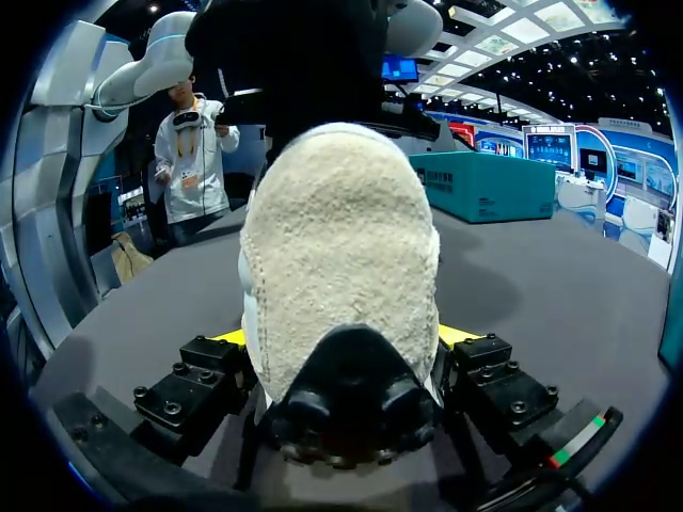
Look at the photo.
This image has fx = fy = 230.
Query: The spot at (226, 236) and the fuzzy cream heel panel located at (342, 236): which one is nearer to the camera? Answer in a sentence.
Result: It's the fuzzy cream heel panel located at (342, 236).
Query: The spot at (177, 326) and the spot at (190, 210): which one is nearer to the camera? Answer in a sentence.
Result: It's the spot at (177, 326).
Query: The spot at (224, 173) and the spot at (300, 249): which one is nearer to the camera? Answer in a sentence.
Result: It's the spot at (300, 249).
